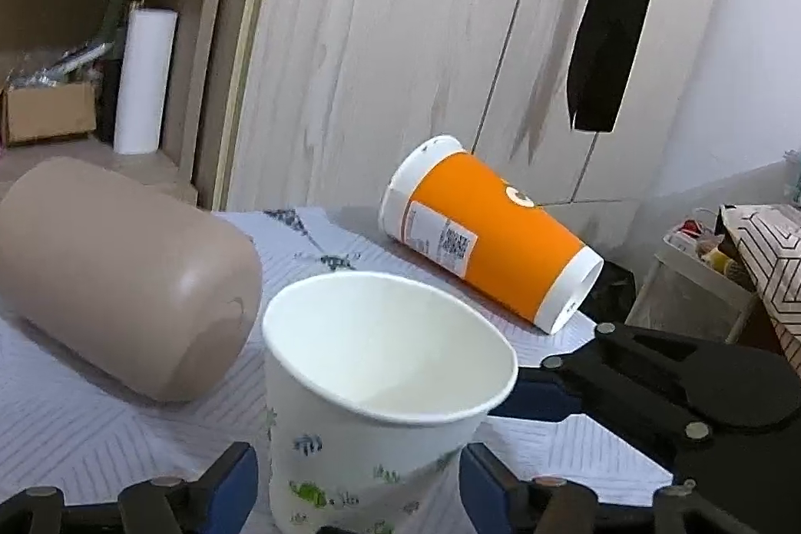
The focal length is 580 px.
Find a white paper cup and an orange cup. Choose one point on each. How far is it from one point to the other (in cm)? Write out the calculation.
White paper cup: at (385, 371), depth ~ 18.8 cm
Orange cup: at (445, 205), depth ~ 34.8 cm
Gap in the image plane ~ 10.0 cm
Depth gap = 34.8 - 18.8 = 16.0 cm
Total distance = sqrt(gap in the image plane**2 + depth gap**2) = sqrt(10.0**2 + 16.0**2) = 18.9 cm
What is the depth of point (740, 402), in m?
0.14
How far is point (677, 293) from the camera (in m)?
0.96
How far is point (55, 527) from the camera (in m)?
0.08
